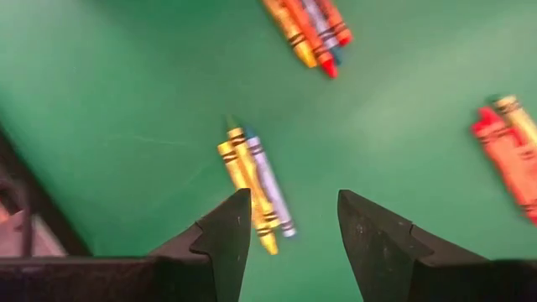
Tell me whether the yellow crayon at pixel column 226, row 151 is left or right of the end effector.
Horizontally, the yellow crayon at pixel column 226, row 151 is offset from the gripper to the left.

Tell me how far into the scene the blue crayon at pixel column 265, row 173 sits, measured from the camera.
The depth of the blue crayon at pixel column 265, row 173 is 0.196 m.

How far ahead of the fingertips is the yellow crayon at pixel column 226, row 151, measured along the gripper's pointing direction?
Along the tool axis, the yellow crayon at pixel column 226, row 151 sits beyond the tool tip by 0.087 m.

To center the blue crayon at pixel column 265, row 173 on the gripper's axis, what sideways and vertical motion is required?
The alignment correction needed for the blue crayon at pixel column 265, row 173 in the gripper's own frame is 0.014 m left and 0.025 m down.

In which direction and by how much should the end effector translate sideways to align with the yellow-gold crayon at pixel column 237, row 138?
The sideways correction needed to align the end effector with the yellow-gold crayon at pixel column 237, row 138 is 0.034 m left.

